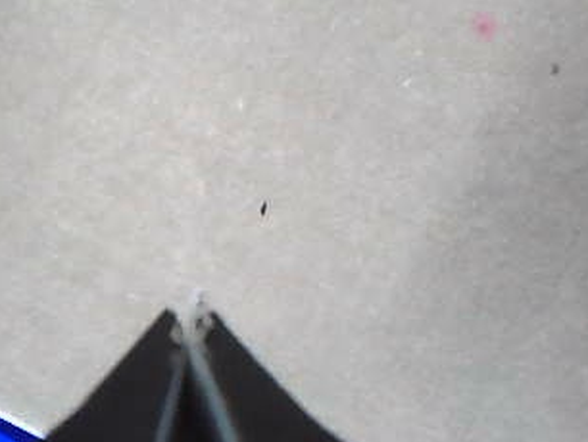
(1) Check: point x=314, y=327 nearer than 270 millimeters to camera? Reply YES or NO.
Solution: NO.
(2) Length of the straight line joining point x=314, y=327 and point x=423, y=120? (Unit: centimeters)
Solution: ~10.6 centimeters.
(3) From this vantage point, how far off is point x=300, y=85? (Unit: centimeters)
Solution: ~39.6 centimeters.
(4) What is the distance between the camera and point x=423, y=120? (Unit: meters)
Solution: ~0.401 meters.
